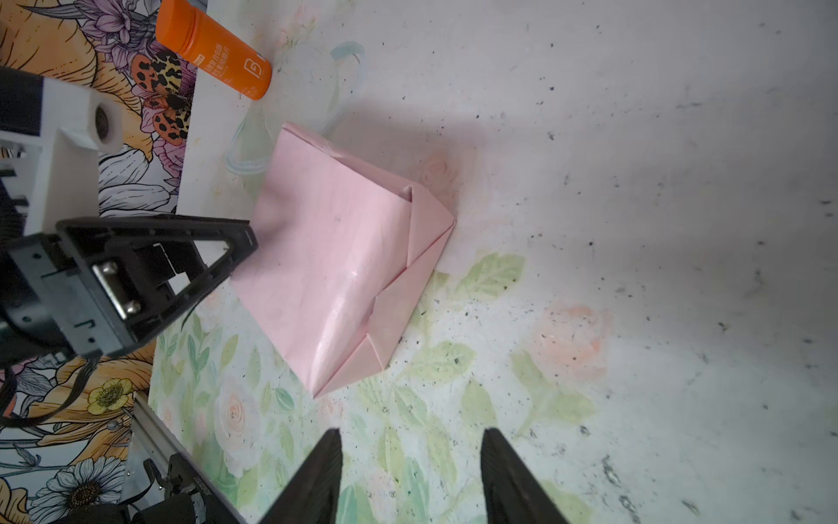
Is the gift box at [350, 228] positioned to the left or right of the gripper in this frame? Answer: Left.
The orange bottle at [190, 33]: still ahead of the fingertips after they advance 9.1 inches in the direction they face? (yes/no) Answer: Yes.
how much do i slide the jaws over and up or down so they're lined up on the orange bottle Answer: 9.3 inches to the left, 6.5 inches up.
